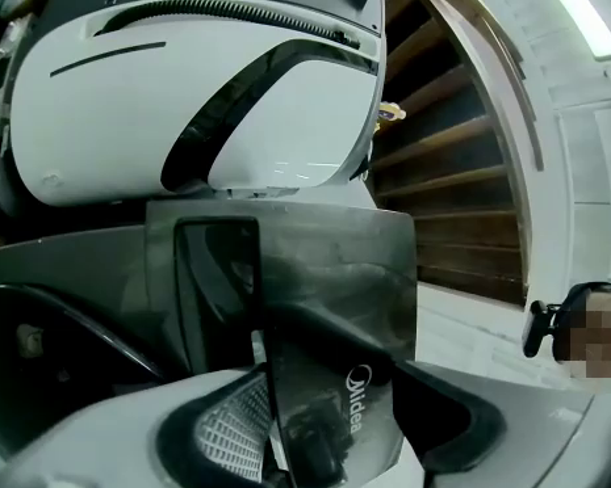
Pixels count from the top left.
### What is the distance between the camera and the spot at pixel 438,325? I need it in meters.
The spot at pixel 438,325 sits about 1.752 m away.

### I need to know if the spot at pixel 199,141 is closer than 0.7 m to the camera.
yes

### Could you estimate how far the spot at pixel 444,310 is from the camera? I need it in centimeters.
Around 147.5 cm.

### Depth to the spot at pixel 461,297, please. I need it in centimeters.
132.5 cm or so.

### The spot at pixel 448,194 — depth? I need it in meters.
The depth is 1.208 m.

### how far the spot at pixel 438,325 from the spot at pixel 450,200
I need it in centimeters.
Straight line: 140.5 cm.

